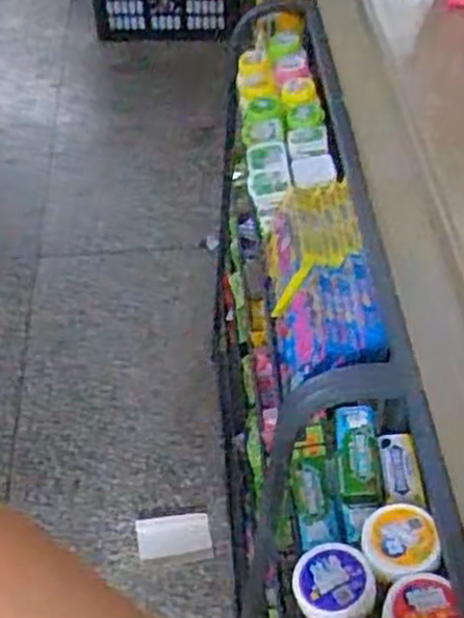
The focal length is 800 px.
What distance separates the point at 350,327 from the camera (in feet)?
2.275

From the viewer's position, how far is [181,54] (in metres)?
2.161

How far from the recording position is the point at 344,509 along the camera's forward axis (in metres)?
0.597

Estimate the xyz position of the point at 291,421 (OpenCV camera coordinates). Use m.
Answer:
(0.049, 0.093, 0.647)

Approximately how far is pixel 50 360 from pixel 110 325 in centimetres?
14.8

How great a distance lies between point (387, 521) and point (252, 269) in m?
0.490

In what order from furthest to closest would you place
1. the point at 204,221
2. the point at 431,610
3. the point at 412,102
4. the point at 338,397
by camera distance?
the point at 204,221 > the point at 412,102 > the point at 338,397 > the point at 431,610

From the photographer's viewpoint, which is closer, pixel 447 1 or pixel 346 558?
pixel 346 558

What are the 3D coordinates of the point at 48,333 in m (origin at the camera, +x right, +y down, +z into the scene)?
(-0.396, 0.055, 1.713)

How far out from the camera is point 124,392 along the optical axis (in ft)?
5.186

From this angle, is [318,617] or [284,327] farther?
[284,327]

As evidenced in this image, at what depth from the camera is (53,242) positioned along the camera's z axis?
1855 mm

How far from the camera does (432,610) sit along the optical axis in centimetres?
49.8

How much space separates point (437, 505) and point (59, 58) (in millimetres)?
2000

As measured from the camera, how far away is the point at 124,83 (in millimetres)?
2194

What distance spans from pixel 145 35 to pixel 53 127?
38.4cm

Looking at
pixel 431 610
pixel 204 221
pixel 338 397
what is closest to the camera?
pixel 431 610

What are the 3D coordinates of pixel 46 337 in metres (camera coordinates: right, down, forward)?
(-0.399, 0.063, 1.706)

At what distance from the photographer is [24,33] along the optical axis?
7.775 feet

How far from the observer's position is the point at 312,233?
2.543 ft

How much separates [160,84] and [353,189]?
4.888 ft

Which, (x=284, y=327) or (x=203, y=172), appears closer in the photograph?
(x=284, y=327)

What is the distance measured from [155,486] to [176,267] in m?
0.566
